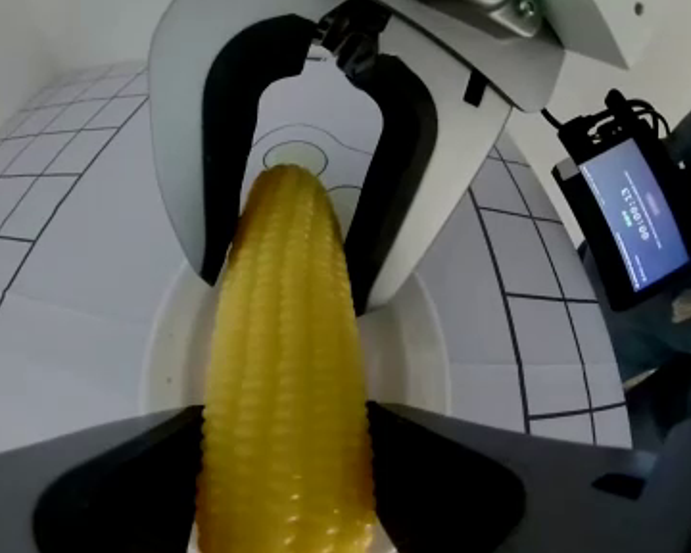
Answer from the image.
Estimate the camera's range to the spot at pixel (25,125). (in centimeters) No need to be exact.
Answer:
Estimated at 18 cm.
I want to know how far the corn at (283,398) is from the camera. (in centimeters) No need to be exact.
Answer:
7 cm.
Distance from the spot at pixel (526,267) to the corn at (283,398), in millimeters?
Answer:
177 mm or so.
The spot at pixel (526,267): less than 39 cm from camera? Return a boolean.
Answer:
true
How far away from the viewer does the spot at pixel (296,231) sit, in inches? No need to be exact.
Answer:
It's roughly 4 in from the lens.
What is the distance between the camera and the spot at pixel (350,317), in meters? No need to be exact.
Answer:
The camera is 0.09 m from the spot at pixel (350,317).
